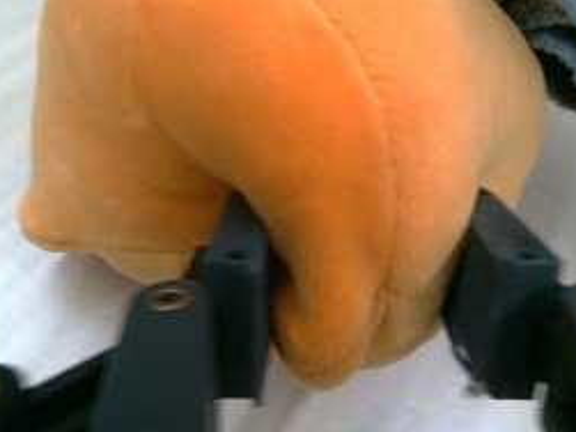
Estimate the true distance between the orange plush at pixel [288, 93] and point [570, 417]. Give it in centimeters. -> 6 cm
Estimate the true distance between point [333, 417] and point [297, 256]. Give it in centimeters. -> 8 cm
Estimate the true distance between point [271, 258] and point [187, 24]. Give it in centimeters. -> 4 cm
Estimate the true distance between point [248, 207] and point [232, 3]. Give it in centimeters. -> 3 cm
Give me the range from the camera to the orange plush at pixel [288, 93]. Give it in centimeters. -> 7 cm
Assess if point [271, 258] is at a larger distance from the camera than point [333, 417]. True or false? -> false
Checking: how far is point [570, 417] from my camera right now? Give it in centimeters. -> 7 cm
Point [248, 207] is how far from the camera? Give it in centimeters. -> 9 cm
